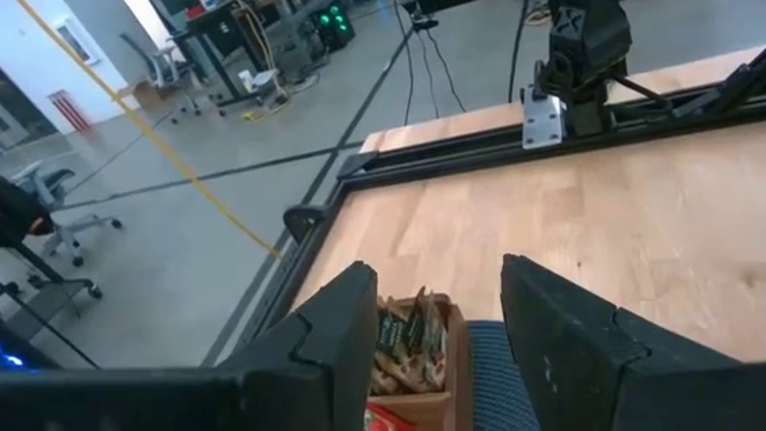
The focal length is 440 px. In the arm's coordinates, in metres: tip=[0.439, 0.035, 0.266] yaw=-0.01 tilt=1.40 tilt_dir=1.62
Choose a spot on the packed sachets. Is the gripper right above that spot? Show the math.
Packed sachets: pixel (411, 336)
Spot straight below the gripper: below the picture
Error right in the picture ≈ -0.068 m
Error up in the picture ≈ 0.155 m
Picture right, in the arm's axes = (cos(yaw), sin(yaw)) = (cos(-0.01), sin(-0.01)) = (1.000, -0.010)
Picture up, in the arm's axes = (-sin(yaw), cos(yaw)) = (0.010, 1.000)
Move = error right × picture right + error up × picture up = -0.068 × (1.000, -0.010) + 0.155 × (0.010, 1.000) = (-0.066, 0.156) m
Goal = tip + move = (0.439, 0.035) + (-0.066, 0.156) = (0.373, 0.191) m
Distance to move = √((-0.066)² + 0.156²) = 0.169 m
Lined up (within 0.02 m)? 0.169 ≥ 0.02, so no
